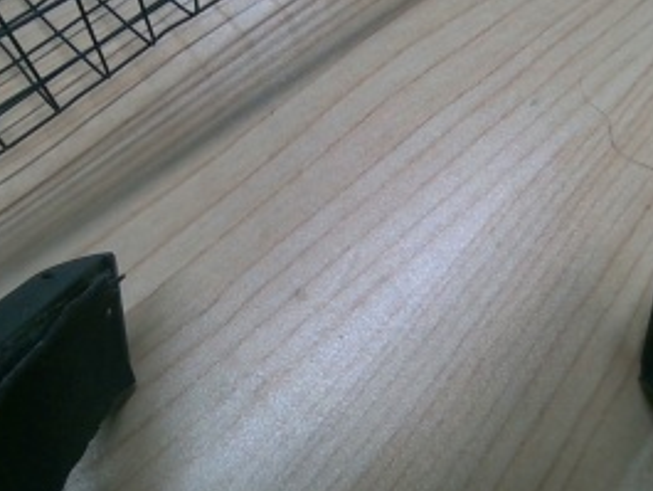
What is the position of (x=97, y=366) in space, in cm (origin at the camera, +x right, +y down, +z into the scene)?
(-3.3, 1.7, 7.6)

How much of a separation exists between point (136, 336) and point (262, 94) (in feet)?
0.204

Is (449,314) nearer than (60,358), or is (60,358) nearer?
(60,358)

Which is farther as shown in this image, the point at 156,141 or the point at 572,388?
the point at 156,141

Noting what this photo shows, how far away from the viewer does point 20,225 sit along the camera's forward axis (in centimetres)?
11.0

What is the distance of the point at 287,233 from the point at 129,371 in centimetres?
4.0

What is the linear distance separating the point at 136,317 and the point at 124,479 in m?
0.029

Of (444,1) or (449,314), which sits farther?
(444,1)

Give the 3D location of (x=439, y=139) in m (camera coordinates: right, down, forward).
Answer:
(0.026, -0.024, 0.120)

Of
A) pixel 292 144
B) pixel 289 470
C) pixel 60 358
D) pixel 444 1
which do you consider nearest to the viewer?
pixel 60 358

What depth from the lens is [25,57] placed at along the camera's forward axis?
4.69 inches

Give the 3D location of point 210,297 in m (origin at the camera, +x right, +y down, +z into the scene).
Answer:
(-0.022, 0.010, 0.103)

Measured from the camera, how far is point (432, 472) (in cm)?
9.0

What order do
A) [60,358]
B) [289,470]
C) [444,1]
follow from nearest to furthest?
[60,358] → [289,470] → [444,1]

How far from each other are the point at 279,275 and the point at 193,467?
0.038m

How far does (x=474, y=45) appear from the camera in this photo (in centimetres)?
13.3

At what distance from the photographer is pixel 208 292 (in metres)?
0.104

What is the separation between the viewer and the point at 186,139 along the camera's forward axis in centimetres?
12.0

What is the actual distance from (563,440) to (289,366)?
4.9 centimetres

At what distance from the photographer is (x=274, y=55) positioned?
13.1 cm

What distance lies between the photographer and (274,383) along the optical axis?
0.316 ft

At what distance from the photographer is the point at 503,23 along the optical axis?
13.7 cm

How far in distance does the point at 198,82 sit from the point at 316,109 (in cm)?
3.0
